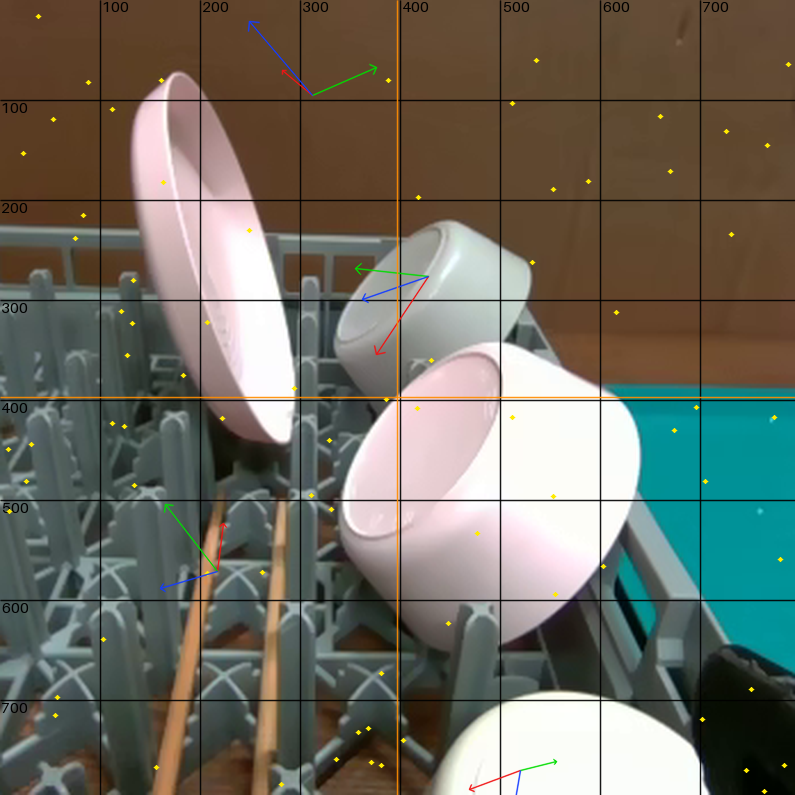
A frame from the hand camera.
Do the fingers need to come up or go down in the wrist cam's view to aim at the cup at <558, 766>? down
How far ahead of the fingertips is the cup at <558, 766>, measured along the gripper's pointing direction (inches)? 1.5 inches
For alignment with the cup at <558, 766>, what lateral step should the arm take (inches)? right by 1.9 inches
